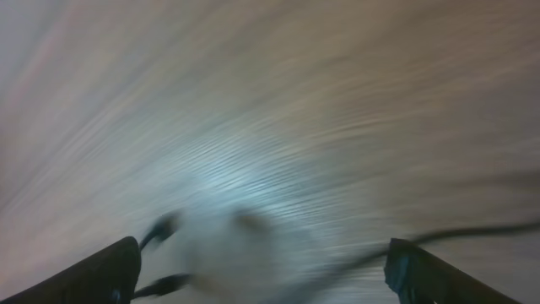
Estimate how far from the lens pixel [33, 222] is.
[A] 0.441 m
[B] 0.209 m
[A]

How far is pixel [39, 150] to pixel [49, 160]?
[A] 0.014 m
[B] 0.028 m
[C] 0.056 m
[C]

So is pixel [465, 62] further from the camera than 0.2 m, would you say?
[A] Yes
[B] No
[B]

